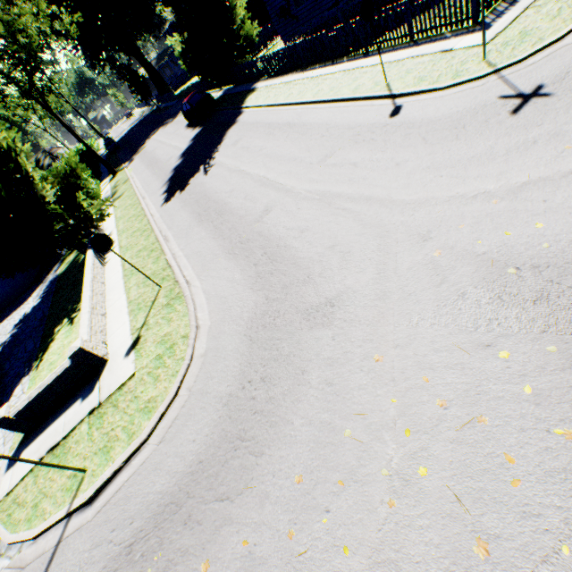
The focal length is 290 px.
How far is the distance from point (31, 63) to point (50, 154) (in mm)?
50119

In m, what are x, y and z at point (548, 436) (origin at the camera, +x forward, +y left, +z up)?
(2.94, -2.70, -1.55)

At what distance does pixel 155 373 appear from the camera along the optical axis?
6.63 m

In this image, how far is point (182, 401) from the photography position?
578 centimetres

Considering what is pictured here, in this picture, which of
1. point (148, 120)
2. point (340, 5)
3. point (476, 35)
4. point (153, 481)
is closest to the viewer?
point (153, 481)

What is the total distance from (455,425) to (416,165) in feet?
18.0

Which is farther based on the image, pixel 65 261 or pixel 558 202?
pixel 65 261

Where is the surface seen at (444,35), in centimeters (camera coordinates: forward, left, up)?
(978, -543, 857)

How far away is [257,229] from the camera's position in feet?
27.7

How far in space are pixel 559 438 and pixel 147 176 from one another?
967 inches

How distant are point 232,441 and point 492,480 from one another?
11.5 feet

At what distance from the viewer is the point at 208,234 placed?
32.6 ft

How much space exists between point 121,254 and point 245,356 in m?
10.3

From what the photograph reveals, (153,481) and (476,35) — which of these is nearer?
(153,481)

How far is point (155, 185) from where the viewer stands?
60.0 feet

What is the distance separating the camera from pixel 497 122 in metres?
6.05

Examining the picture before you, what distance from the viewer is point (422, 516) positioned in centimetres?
305

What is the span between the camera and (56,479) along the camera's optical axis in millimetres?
6148

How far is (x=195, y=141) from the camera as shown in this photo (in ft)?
65.8

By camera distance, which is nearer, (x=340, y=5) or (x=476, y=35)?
(x=476, y=35)

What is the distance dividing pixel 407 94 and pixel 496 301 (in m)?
7.71

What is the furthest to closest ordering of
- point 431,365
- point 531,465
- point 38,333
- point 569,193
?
point 38,333, point 569,193, point 431,365, point 531,465

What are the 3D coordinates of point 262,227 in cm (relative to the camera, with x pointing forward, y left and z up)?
(838, 69, 171)
